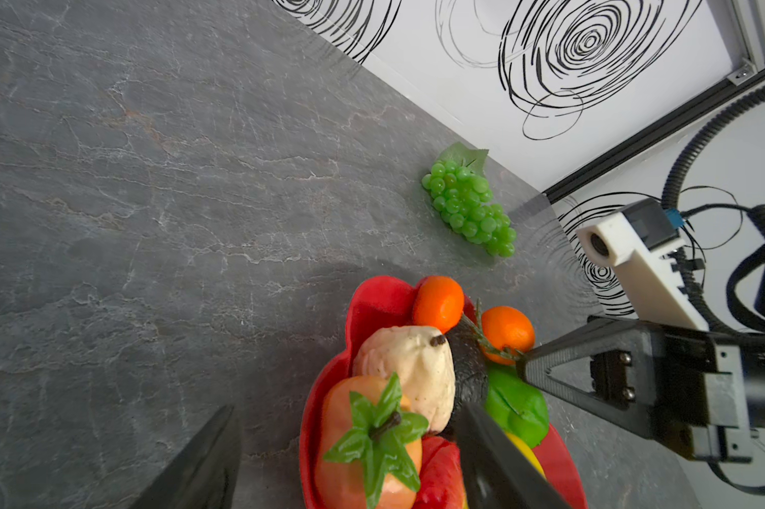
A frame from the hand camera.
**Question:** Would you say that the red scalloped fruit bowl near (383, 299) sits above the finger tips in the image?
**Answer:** Yes.

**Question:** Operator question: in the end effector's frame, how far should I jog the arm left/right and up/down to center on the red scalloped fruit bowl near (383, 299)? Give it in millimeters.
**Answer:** Go 25 mm right and 67 mm down.

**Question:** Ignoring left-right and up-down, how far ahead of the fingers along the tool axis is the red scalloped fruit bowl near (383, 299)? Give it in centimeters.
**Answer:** About 13.6 cm, forward only.

